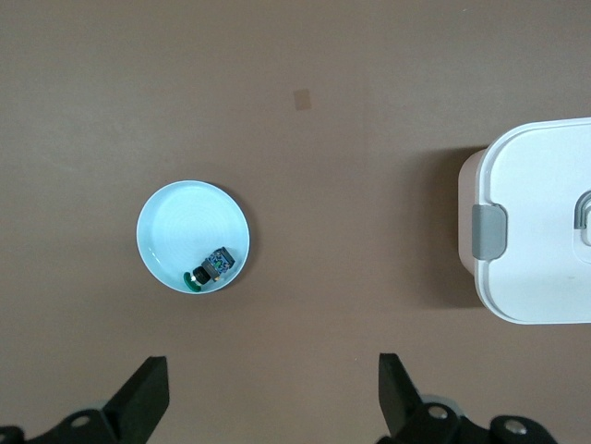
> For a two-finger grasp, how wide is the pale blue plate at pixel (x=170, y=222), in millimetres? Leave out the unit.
185
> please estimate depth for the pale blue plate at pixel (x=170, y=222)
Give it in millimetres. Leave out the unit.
585
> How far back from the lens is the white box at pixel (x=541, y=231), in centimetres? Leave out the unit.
41
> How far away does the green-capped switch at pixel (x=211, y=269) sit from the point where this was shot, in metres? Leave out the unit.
0.57
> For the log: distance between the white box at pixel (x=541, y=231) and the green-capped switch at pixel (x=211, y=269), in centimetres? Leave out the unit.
45
